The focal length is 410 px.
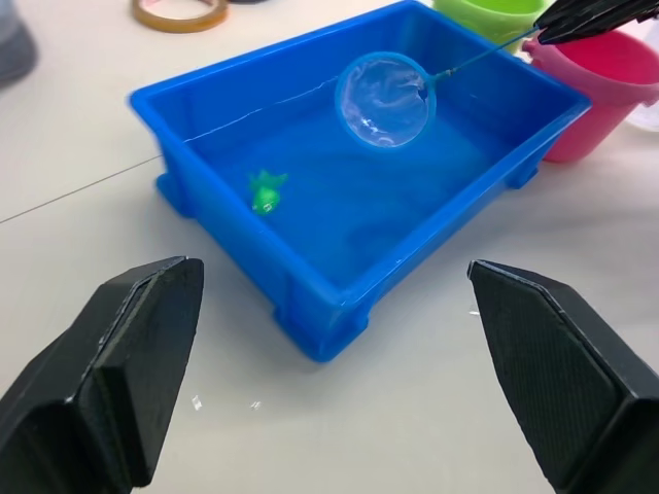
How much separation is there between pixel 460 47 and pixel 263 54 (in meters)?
0.187

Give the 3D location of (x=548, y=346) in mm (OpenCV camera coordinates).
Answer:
(38, 17, 68)

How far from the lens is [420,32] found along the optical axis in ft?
1.237

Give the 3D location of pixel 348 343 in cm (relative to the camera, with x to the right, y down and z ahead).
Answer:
(1.3, 5.7, 24.5)

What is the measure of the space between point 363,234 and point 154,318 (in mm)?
225

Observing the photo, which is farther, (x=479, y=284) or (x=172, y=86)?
(x=172, y=86)

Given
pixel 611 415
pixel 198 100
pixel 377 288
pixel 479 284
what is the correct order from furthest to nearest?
pixel 198 100 → pixel 377 288 → pixel 479 284 → pixel 611 415

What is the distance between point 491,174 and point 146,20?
1.368 feet

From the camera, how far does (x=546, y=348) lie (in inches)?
2.70

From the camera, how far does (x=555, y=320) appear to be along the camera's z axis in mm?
67

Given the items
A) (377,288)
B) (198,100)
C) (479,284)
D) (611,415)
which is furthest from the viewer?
(198,100)

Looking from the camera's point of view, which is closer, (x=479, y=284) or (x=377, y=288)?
(x=479, y=284)

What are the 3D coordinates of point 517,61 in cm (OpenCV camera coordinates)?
(16.0, -15.7, 33.5)

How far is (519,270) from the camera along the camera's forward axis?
0.276 feet

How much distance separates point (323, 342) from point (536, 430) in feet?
0.531

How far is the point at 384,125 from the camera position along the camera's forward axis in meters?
0.283

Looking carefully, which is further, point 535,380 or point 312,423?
point 312,423

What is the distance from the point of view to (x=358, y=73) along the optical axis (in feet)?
0.878

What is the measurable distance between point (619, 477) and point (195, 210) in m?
0.257

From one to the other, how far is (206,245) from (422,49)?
0.279 meters

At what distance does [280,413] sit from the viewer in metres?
0.220

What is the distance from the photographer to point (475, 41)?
0.348 m

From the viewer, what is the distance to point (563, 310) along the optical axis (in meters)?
0.067
